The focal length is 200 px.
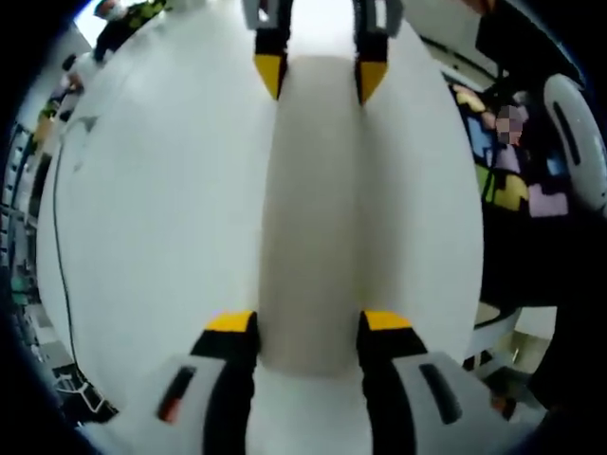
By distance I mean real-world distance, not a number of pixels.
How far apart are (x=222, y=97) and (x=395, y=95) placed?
16.9 centimetres

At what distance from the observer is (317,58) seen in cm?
11.8

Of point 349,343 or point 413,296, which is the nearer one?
point 349,343

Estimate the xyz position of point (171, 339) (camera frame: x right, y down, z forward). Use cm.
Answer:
(-11.5, 9.6, 11.4)

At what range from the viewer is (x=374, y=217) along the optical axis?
13.0 centimetres

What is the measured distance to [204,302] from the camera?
0.395ft

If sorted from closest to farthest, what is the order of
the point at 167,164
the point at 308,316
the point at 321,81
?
the point at 308,316, the point at 321,81, the point at 167,164

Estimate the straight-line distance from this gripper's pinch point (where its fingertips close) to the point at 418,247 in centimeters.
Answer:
8.7

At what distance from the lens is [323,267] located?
9.4cm

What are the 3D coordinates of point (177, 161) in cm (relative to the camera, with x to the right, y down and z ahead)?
(-11.5, -5.5, 13.9)

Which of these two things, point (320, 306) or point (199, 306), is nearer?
point (320, 306)

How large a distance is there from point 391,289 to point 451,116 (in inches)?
7.40

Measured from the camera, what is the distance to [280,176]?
4.07 inches

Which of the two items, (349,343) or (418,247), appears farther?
(418,247)

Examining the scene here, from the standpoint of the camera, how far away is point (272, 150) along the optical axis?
0.367 feet

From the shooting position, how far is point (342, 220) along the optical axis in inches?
3.88

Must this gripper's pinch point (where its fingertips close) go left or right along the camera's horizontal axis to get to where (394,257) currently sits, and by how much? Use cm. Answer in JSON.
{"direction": "right", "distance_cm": 6.0}

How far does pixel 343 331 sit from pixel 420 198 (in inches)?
4.22

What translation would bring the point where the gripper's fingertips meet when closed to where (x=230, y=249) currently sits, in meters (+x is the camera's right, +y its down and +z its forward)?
(-0.051, -0.034, 0.002)

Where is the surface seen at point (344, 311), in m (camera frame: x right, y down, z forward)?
(0.018, 0.044, 0.093)

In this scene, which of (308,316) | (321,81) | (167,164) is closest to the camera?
(308,316)

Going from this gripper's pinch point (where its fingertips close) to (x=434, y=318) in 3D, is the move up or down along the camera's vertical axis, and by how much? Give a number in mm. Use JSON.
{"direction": "down", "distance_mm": 20}

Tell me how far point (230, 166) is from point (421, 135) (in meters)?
0.161

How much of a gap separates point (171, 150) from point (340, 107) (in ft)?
0.496

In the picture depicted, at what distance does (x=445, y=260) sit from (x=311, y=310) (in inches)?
4.27

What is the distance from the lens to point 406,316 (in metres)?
0.118

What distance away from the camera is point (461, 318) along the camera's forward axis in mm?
116
